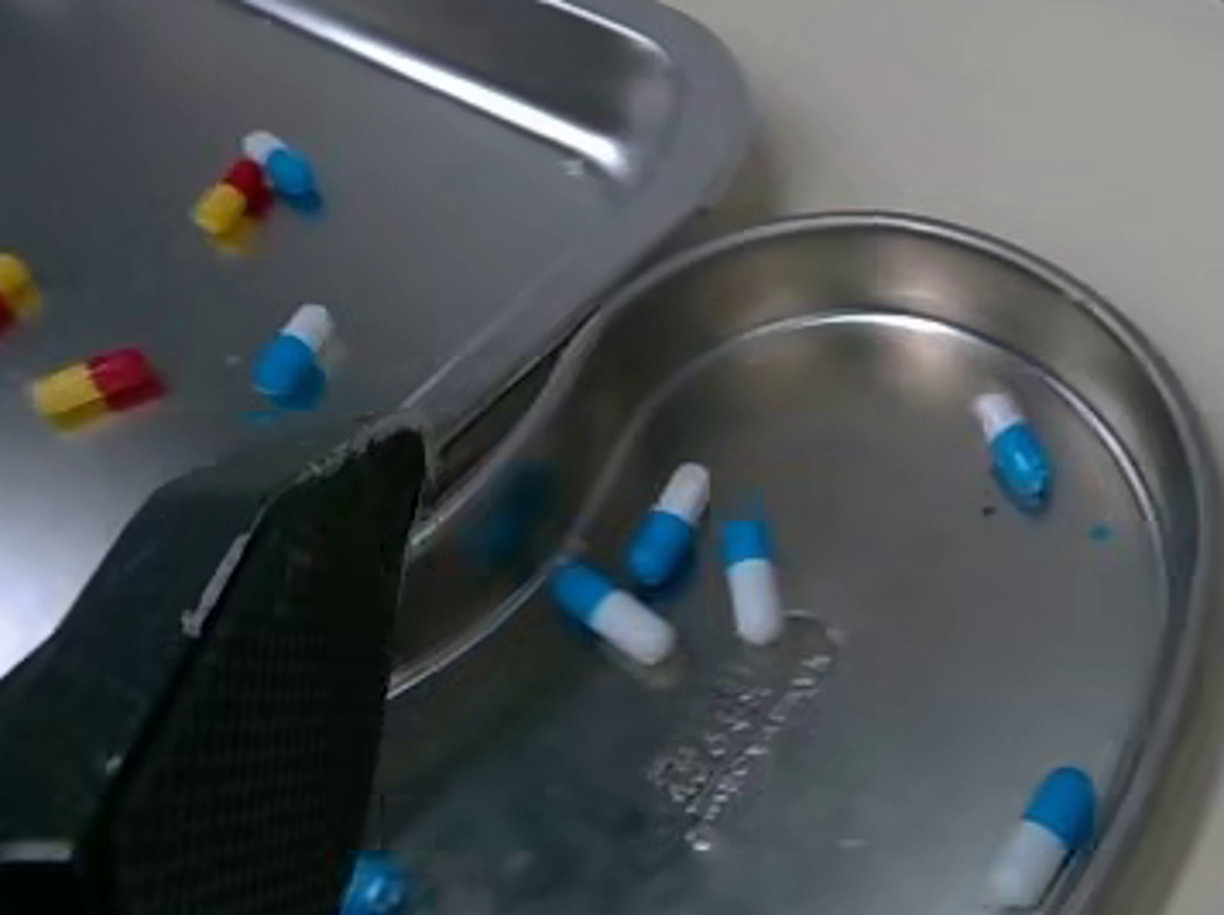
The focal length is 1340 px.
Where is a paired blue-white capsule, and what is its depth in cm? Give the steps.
Location: (1020, 457)
Edge pixels: (997, 393), (1036, 510)
Span in the image = √((1036 − 997)² + (510 − 393)²) = 123 px
Real span ≈ 2.1 cm
Depth = focal length × real span / span in the image = 1340 × 2.1 / 123 = 22.9 cm
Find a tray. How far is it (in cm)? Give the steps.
Location: (684, 861)
Edge pixels: (435, 650), (1150, 800)
Span in the image = √((1150 − 435)² + (800 − 650)²) = 731 px
Real span ≈ 10.7 cm
Depth = focal length × real span / span in the image = 1340 × 10.7 / 731 = 19.6 cm
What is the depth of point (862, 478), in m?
0.222
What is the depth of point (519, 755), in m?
0.195
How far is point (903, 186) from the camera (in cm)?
26.4
